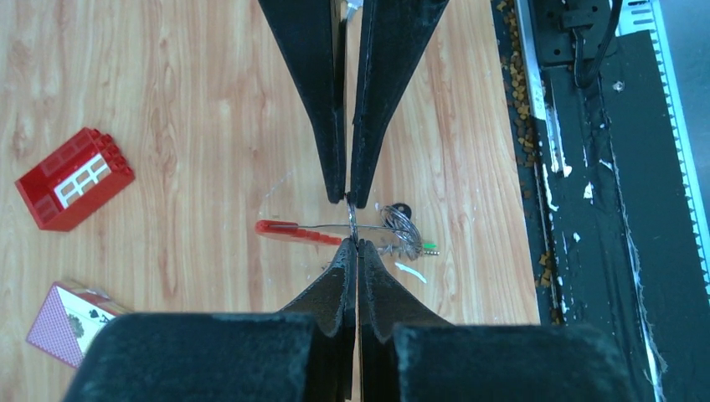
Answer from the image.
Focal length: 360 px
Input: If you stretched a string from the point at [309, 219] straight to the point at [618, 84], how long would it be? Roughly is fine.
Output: Looks like 32 centimetres.
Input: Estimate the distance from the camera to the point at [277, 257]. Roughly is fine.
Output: Somewhere near 36 centimetres.
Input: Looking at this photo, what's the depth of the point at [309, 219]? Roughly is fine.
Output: Somewhere near 36 centimetres.
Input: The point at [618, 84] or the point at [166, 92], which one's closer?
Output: Closer: the point at [618, 84]
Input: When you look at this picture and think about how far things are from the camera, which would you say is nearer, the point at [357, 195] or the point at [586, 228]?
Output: The point at [357, 195], it seems.
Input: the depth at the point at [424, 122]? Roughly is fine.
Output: Approximately 36 centimetres.
